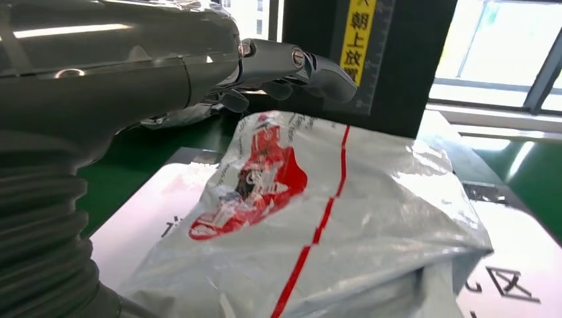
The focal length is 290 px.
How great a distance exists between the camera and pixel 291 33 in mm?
254

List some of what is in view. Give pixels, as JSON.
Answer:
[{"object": "package", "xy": [345, 219]}]

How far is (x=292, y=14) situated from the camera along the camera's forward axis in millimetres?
247
